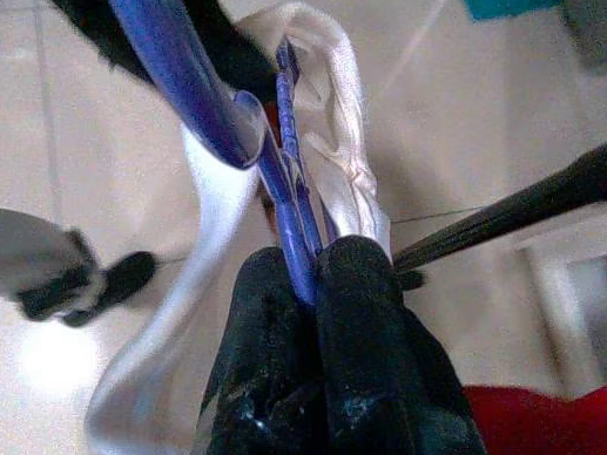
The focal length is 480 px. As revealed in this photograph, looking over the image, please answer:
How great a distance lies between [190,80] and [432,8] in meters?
1.050

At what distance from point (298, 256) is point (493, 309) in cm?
91.2

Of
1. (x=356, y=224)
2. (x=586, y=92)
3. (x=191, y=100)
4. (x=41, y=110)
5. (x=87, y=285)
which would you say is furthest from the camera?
(x=586, y=92)

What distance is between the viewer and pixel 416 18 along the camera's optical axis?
3.146ft

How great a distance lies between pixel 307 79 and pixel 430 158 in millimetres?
755

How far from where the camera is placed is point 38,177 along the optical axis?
31.10 inches

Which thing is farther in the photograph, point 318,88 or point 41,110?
point 41,110

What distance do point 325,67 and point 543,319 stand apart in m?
0.889

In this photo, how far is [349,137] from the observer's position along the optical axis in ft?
0.614

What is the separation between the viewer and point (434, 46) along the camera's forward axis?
957 mm

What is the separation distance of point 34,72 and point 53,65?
34 millimetres

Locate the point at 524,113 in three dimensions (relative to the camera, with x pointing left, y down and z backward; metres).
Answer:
(-0.448, -0.233, -0.983)

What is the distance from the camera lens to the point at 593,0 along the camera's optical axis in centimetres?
95.0

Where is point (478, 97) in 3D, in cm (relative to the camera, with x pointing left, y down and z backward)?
(-34.7, -25.9, -96.0)

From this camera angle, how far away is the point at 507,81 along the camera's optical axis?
0.987 meters

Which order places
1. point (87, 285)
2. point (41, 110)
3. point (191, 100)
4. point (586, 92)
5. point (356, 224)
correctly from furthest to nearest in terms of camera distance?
1. point (586, 92)
2. point (41, 110)
3. point (87, 285)
4. point (356, 224)
5. point (191, 100)

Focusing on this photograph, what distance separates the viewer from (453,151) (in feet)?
3.035

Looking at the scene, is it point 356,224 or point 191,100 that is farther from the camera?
point 356,224

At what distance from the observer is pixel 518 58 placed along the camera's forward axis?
100.4 cm

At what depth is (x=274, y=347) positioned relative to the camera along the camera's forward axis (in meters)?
0.065

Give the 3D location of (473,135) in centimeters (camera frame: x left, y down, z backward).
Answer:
(-33.2, -18.0, -94.2)

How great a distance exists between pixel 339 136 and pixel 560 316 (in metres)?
0.824

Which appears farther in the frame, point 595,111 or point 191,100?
point 595,111
